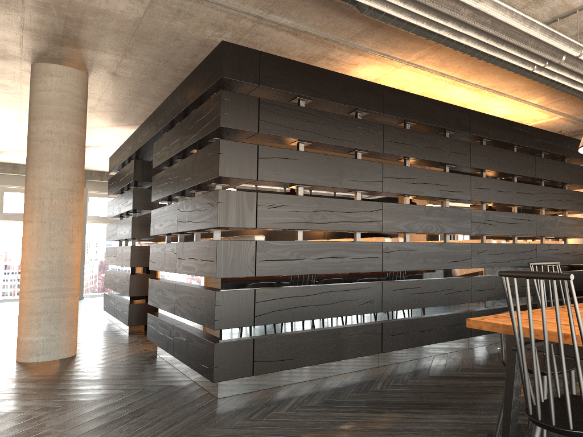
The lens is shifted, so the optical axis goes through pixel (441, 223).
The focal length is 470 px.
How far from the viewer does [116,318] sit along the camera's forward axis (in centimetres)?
691

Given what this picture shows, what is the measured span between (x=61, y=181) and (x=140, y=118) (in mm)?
2395

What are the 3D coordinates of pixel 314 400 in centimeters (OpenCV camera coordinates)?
(-94, 132, 352)

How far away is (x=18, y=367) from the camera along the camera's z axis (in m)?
4.59

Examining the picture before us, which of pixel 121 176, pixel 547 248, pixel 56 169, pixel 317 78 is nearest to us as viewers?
pixel 317 78

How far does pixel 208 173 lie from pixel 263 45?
1.54 m

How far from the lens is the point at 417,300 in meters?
4.83

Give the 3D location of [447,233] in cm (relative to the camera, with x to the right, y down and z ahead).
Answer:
(7, 11, 515)

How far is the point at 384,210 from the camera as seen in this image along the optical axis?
181 inches

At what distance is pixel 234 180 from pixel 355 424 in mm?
2113

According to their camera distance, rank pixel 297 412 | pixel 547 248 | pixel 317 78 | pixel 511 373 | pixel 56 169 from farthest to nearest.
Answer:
pixel 547 248 → pixel 56 169 → pixel 317 78 → pixel 297 412 → pixel 511 373

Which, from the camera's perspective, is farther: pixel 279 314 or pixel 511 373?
pixel 279 314

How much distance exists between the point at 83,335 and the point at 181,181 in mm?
3592

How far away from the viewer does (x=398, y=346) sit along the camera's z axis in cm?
464

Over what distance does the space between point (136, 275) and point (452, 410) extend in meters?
5.16

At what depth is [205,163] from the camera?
387cm

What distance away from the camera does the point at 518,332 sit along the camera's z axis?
1839 millimetres

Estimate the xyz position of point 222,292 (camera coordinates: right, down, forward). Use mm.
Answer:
(-1658, 526, 3582)

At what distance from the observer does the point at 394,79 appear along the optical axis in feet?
18.0

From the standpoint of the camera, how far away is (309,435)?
2.86m

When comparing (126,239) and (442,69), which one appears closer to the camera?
(442,69)

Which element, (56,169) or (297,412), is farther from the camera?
(56,169)

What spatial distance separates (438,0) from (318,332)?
280cm
